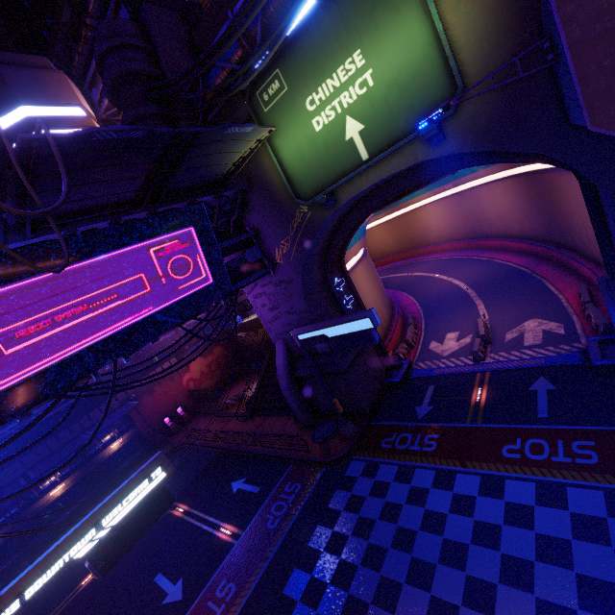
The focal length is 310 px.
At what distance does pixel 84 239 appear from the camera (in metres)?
10.1

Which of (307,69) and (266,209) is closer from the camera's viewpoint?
(307,69)

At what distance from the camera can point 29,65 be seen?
32719 millimetres

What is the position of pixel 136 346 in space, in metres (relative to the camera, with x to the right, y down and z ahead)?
(-6.49, 1.48, 11.70)

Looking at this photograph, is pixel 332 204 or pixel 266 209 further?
pixel 266 209

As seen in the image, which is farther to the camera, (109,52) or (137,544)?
(137,544)

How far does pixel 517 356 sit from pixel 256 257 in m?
16.0

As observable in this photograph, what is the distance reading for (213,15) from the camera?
16438mm

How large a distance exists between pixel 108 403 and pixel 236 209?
1061 cm

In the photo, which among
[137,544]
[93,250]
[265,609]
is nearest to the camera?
[93,250]

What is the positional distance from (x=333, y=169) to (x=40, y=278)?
36.5 ft

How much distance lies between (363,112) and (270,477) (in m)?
19.5

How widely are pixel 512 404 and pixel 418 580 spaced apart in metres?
8.92

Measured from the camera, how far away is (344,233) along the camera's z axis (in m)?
17.8

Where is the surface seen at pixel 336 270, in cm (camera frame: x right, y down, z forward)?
(201, -254, 2114)

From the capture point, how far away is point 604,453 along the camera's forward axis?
10914 mm

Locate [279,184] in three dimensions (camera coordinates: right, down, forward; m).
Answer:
(-1.44, -6.23, 15.63)

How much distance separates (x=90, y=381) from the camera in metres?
27.8

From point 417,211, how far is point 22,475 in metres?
54.1

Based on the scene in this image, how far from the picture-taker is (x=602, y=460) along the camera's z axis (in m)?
10.7

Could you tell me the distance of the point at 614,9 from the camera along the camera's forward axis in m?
4.89

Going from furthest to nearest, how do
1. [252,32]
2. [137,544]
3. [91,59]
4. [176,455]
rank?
[91,59] > [176,455] > [137,544] > [252,32]

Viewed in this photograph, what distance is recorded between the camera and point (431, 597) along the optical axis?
9.59m
